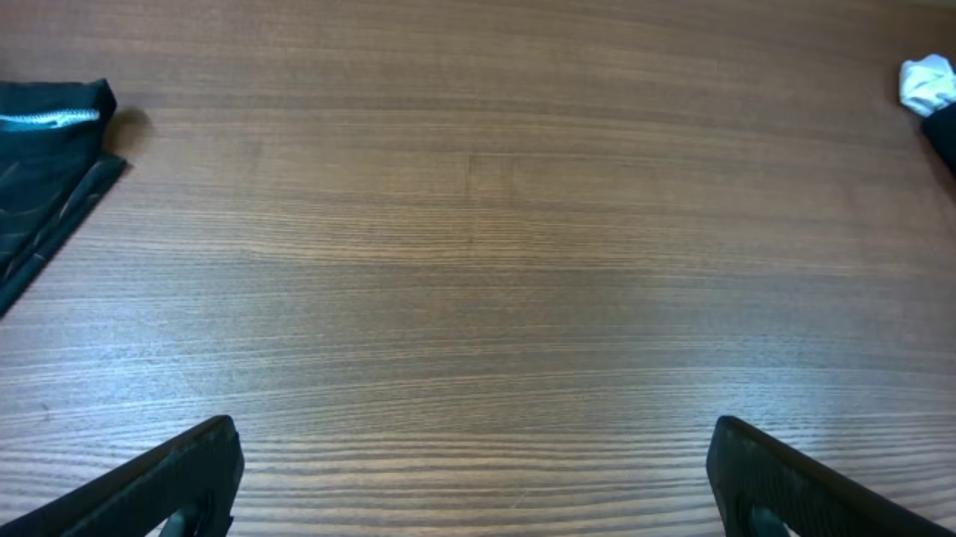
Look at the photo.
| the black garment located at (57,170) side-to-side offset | Left: 27.7 cm |
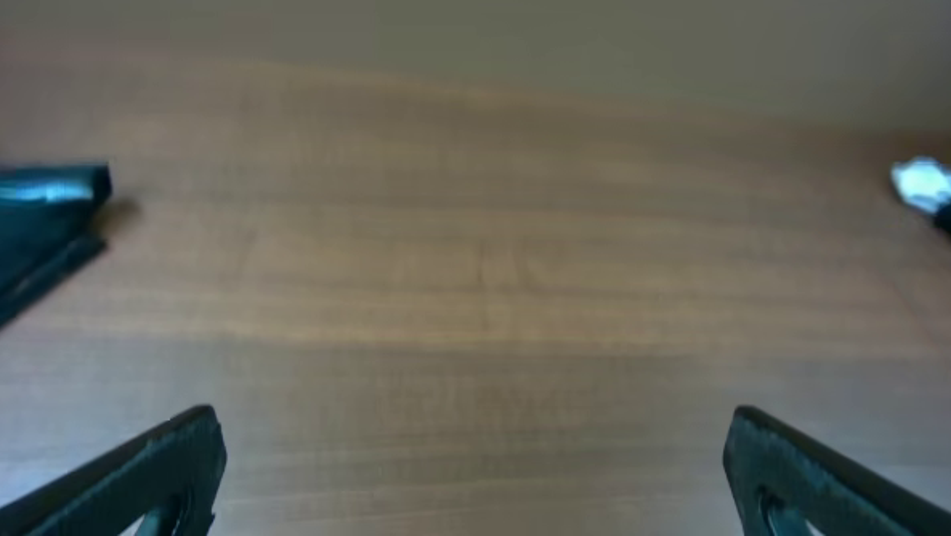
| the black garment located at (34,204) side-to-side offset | Left: 27.0 cm |
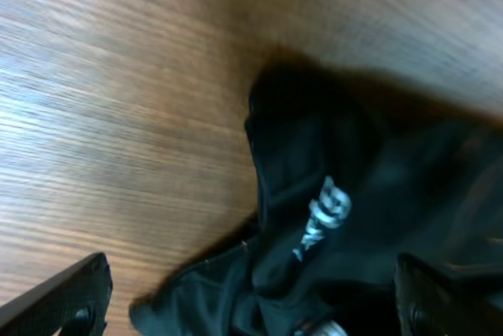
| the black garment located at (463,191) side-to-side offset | Right: 7.5 cm |
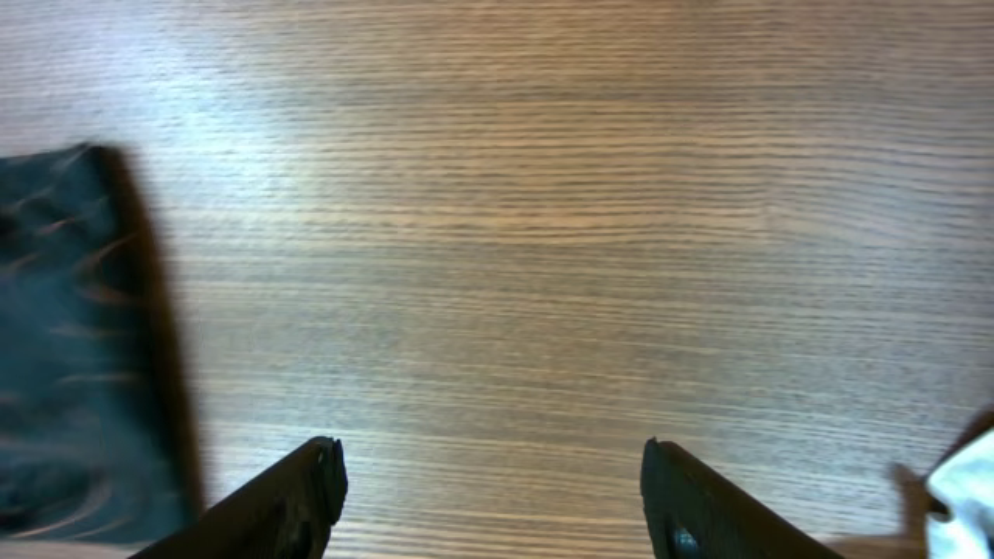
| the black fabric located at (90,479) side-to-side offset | Left: 19.2 cm |
